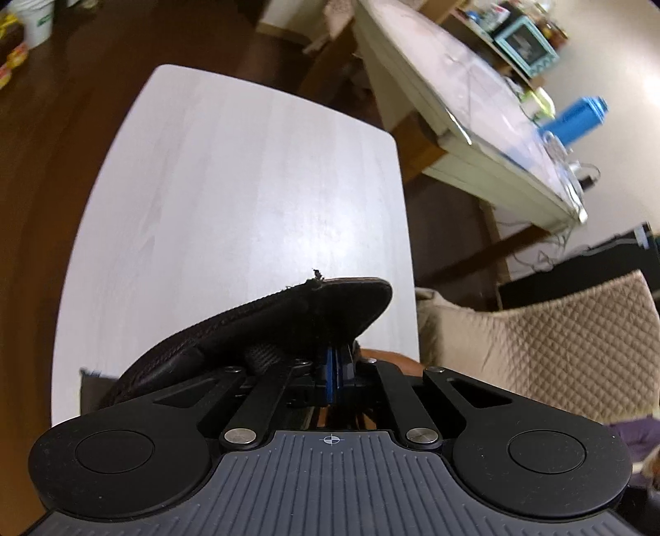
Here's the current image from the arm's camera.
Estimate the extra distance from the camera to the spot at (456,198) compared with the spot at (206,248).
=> 1524 mm
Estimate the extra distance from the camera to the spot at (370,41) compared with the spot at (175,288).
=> 301 mm
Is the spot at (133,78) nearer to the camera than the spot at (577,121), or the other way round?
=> the spot at (577,121)
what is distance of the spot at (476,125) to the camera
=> 541 mm
